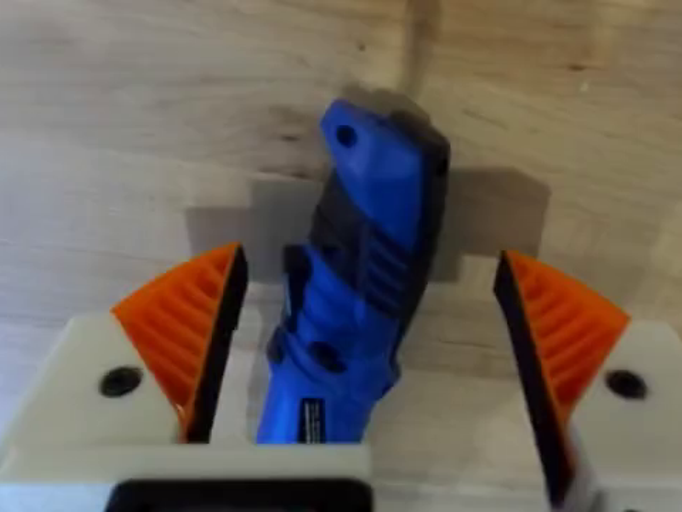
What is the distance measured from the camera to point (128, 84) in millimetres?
193

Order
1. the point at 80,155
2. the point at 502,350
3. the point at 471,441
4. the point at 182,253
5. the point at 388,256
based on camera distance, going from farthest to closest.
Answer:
the point at 471,441, the point at 502,350, the point at 182,253, the point at 80,155, the point at 388,256

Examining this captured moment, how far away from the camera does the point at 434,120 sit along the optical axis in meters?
0.197

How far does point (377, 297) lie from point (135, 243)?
109 mm

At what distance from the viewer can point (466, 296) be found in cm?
23.8

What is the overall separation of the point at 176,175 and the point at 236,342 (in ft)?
0.282

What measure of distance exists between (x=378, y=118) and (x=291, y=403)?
0.410 feet

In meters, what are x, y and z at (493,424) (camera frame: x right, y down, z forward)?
(0.083, 0.091, 0.279)

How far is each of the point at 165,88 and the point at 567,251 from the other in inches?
6.98

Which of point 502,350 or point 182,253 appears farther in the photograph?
point 502,350

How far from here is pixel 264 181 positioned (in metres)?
0.211

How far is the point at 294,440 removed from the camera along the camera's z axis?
22.5 cm

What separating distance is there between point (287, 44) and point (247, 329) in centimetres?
12.9

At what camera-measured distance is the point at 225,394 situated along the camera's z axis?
271 mm

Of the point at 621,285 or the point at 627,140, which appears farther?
the point at 621,285

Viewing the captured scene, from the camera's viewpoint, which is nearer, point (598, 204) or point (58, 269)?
point (598, 204)

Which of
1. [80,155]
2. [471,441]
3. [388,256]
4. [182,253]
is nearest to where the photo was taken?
[388,256]

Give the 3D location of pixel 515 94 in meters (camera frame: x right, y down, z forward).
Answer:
(0.065, -0.061, 0.192)

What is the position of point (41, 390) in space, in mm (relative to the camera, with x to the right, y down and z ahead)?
(-83, 37, 149)

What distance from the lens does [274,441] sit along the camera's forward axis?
222 mm

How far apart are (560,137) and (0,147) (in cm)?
21.7

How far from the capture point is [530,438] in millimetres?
285

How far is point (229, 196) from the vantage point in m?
0.215
